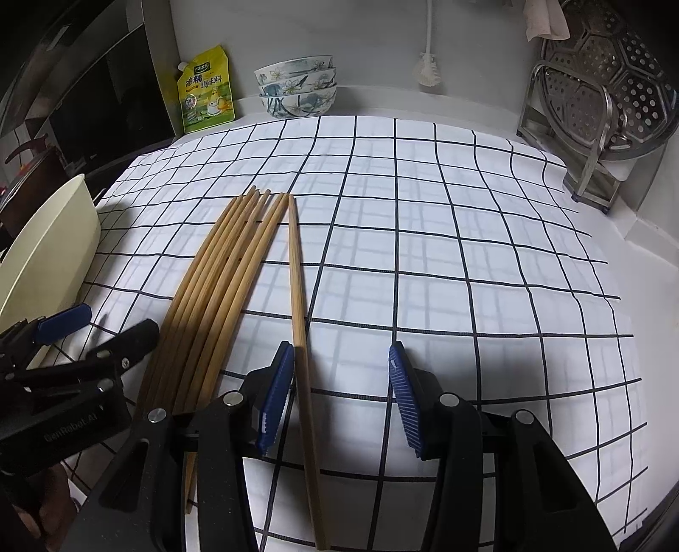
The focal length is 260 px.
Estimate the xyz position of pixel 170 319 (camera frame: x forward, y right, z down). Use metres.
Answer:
(0.143, -0.111, 0.019)

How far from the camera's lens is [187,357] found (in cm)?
13.0

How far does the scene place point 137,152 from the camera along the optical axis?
40.1 cm

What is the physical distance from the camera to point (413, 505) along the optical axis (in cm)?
8.3

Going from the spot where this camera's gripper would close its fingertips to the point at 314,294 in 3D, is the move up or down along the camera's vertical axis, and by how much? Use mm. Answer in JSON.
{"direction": "up", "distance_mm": 33}

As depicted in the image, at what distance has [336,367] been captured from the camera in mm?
127

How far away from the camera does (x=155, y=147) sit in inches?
15.37

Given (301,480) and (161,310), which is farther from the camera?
(161,310)

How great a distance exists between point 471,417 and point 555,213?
0.251 m

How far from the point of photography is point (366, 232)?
7.16 inches

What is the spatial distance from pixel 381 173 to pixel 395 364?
189mm

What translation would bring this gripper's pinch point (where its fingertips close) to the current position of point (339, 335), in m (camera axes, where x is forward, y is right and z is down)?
(0.008, -0.002, -0.012)

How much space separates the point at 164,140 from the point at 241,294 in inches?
19.72

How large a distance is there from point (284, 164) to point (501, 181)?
0.768 feet

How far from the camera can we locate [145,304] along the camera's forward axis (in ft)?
0.505

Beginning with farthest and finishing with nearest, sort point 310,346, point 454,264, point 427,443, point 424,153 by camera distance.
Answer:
1. point 424,153
2. point 454,264
3. point 310,346
4. point 427,443

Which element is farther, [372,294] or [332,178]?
[332,178]

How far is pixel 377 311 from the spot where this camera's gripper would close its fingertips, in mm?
34

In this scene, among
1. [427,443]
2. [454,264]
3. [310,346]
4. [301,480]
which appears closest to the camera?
[427,443]

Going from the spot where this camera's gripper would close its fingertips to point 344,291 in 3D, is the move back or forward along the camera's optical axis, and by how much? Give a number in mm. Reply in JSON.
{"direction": "forward", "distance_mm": 24}

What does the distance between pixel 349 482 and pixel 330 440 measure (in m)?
0.022

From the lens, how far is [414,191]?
0.692ft

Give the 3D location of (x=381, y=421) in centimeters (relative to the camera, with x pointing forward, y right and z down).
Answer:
(11.0, 1.9, 6.1)

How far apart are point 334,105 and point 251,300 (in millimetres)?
404

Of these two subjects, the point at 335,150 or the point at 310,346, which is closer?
the point at 310,346

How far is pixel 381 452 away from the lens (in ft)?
0.331

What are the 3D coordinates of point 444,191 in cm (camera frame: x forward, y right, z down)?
(21.1, 9.4, -8.8)
